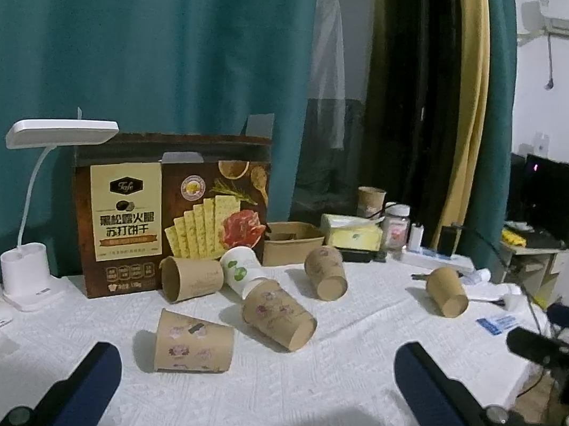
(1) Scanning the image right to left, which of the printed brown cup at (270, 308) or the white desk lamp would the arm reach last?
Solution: The white desk lamp
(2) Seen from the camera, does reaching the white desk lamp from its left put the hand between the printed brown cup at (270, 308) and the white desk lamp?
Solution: No
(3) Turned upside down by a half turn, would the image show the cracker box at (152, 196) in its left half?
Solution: No
